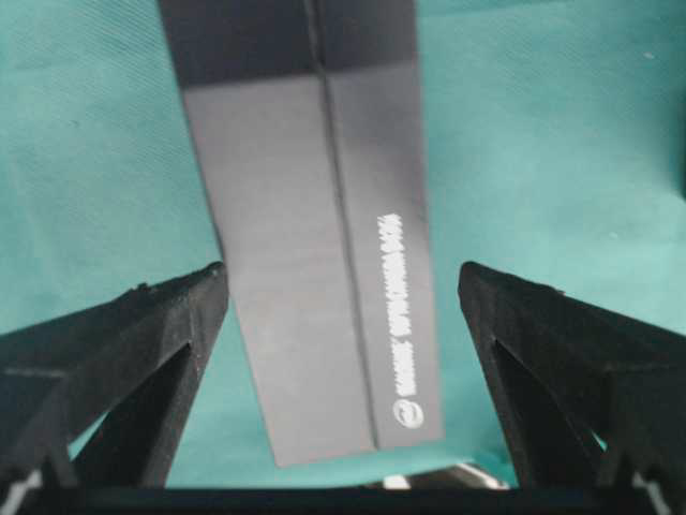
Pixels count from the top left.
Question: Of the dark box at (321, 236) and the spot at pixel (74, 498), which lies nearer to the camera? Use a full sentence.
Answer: Looking at the dark box at (321, 236) and the spot at pixel (74, 498), the camera sits closer to the spot at pixel (74, 498).

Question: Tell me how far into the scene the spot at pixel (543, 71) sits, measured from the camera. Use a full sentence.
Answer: The z-distance from the camera to the spot at pixel (543, 71) is 24.0 cm.

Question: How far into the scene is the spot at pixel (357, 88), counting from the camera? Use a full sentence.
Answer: The spot at pixel (357, 88) sits 14.1 cm from the camera.

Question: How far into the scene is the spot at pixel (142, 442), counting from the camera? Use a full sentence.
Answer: The z-distance from the camera to the spot at pixel (142, 442) is 12.7 cm.

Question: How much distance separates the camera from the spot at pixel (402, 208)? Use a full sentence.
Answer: The depth of the spot at pixel (402, 208) is 15.8 cm.

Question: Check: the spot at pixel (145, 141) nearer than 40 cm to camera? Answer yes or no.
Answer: yes

